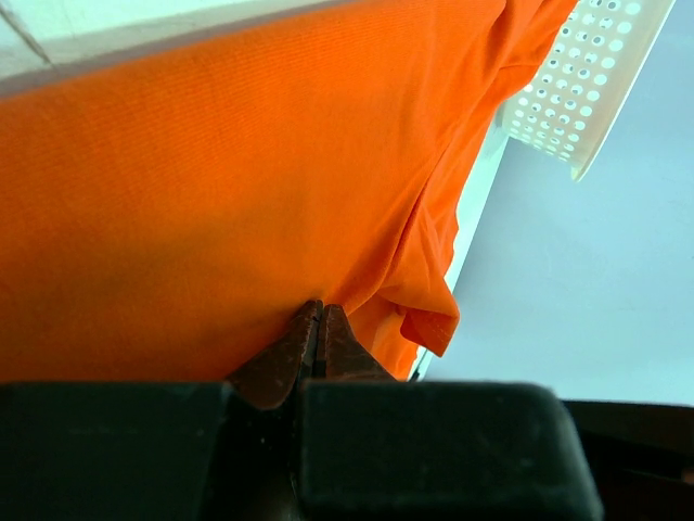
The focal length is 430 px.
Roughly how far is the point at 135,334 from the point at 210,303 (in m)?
0.019

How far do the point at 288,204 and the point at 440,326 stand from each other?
141 mm

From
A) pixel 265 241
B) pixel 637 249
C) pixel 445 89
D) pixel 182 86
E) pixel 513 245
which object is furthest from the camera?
pixel 513 245

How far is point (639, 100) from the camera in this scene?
0.542m

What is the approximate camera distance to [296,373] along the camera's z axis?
85mm

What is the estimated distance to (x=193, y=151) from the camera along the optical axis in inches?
2.85

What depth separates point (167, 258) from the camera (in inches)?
3.10

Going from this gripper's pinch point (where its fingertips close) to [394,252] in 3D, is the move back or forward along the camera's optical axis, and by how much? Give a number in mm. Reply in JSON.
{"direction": "forward", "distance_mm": 25}

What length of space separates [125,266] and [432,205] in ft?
0.625

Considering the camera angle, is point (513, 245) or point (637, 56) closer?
point (637, 56)

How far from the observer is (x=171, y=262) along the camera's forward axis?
80mm

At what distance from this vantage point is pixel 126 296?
75 millimetres

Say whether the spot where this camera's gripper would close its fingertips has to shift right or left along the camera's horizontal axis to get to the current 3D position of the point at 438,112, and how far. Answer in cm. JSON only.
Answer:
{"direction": "right", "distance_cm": 4.6}

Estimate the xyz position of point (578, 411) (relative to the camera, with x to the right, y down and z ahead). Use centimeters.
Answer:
(12.0, 7.3, 21.0)

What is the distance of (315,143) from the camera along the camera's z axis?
10.5 centimetres

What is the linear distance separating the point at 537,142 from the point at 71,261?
41.7cm

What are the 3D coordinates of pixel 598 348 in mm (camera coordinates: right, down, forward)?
(461, 150, 750)

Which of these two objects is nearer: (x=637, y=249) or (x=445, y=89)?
(x=445, y=89)

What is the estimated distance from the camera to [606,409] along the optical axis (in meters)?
0.204

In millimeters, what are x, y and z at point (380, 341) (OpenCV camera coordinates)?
(23, 42, 235)

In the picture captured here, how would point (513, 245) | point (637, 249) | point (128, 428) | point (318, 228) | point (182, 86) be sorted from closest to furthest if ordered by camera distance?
point (128, 428) < point (182, 86) < point (318, 228) < point (637, 249) < point (513, 245)

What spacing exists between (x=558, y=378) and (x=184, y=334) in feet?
2.919

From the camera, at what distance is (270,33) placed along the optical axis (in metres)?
0.077

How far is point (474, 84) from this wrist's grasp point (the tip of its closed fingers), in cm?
12.4

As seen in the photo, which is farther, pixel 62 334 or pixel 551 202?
pixel 551 202

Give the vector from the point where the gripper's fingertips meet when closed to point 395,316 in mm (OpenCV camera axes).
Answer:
(36, 12, 84)

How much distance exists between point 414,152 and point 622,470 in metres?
0.182
